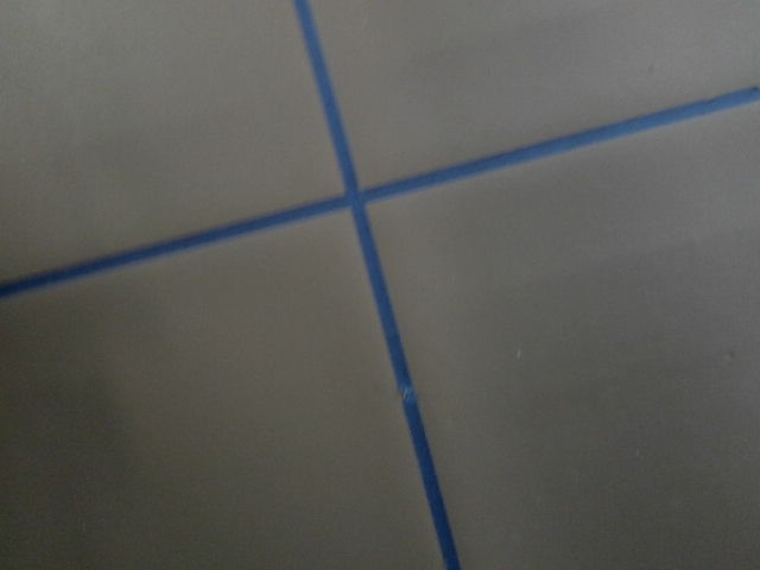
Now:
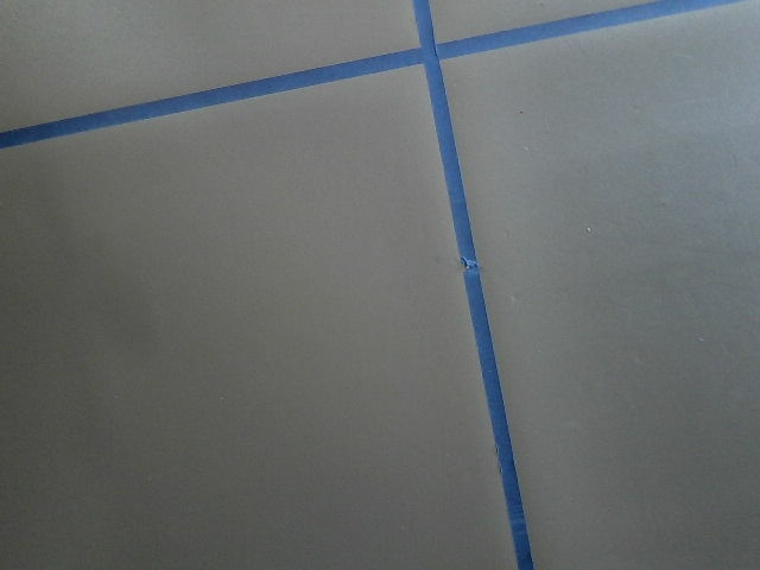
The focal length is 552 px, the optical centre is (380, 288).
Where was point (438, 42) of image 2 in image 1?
[362, 188]
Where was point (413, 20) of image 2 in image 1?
[338, 169]
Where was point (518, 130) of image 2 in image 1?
[444, 264]
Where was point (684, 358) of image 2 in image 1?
[620, 471]
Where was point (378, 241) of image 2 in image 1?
[320, 376]
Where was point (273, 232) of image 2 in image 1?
[223, 372]
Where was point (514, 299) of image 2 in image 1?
[452, 424]
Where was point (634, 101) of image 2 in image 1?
[554, 229]
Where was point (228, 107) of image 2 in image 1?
[174, 261]
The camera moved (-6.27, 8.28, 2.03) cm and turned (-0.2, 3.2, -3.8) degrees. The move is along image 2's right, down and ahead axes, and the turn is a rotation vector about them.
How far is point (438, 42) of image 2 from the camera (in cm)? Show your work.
Match in image 1: (362, 188)
Lens distortion: small
With the camera's turn undone = (362, 188) rotated by (0.2, -3.2, 3.8) degrees = (338, 184)
Parallax in y = 184 − 42 = 142 px
Pixels from centre = 184 − 288 = -104 px
Depth = (focal length × move down − pixels from centre × move ahead) / parallax = (552 × 8.28 − (-104) × 2.03) / 142 = (4570.56 − (-211.12)) / 142 = 4781.68 / 142 = 33.7 cm
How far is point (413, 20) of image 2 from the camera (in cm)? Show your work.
Match in image 1: (338, 169)
Lens distortion: small
With the camera's turn undone = (338, 169) rotated by (0.2, -3.2, 3.8) degrees = (315, 163)
Parallax in y = 163 − 20 = 143 px
Pixels from centre = 163 − 288 = -125 px
Depth = (focal length × move down − pixels from centre × move ahead) / parallax = (552 × 8.28 − (-125) × 2.03) / 143 = (4570.56 − (-253.75)) / 143 = 4824.31 / 143 = 33.7 cm
